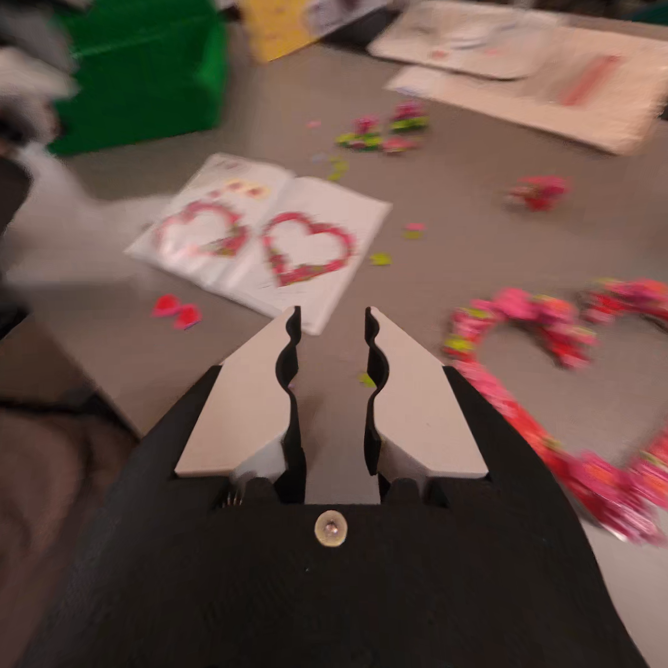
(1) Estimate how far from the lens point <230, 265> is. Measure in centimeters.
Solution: about 29.3 cm
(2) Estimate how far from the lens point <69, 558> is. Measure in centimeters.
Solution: about 21.6 cm
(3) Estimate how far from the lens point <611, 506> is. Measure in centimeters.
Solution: about 15.9 cm
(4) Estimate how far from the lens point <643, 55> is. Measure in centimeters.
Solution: about 34.1 cm
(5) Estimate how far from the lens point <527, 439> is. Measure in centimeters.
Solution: about 19.2 cm
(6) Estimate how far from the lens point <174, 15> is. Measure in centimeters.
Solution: about 42.6 cm
